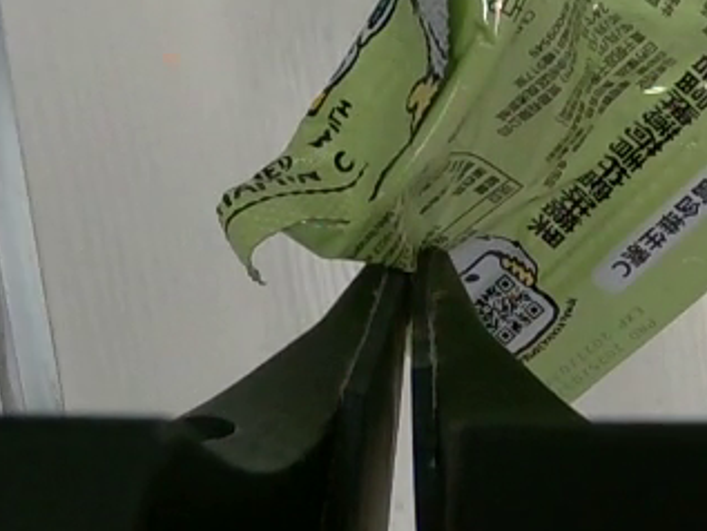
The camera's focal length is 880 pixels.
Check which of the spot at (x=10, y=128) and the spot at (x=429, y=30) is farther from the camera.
Checking the spot at (x=10, y=128) against the spot at (x=429, y=30), the farther from the camera turns out to be the spot at (x=10, y=128).

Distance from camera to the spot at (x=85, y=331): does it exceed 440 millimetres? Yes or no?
no

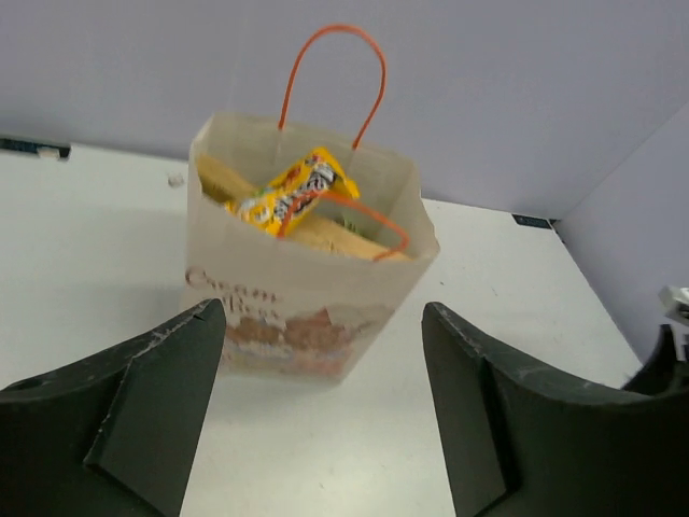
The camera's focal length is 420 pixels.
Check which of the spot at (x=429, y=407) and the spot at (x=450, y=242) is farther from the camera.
Checking the spot at (x=429, y=407) against the spot at (x=450, y=242), the farther from the camera turns out to be the spot at (x=450, y=242).

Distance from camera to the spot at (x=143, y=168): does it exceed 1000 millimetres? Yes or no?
no

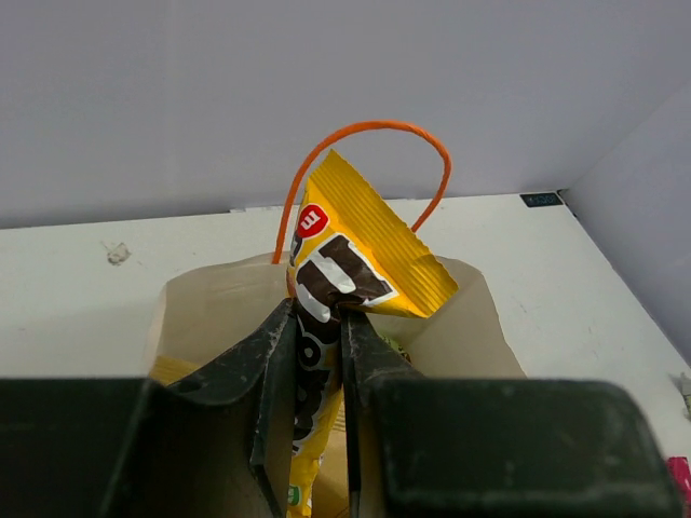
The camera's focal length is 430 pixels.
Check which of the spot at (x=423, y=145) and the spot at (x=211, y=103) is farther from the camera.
Checking the spot at (x=423, y=145) against the spot at (x=211, y=103), the farther from the camera turns out to be the spot at (x=423, y=145).

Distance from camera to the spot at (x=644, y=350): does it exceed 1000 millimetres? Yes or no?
no

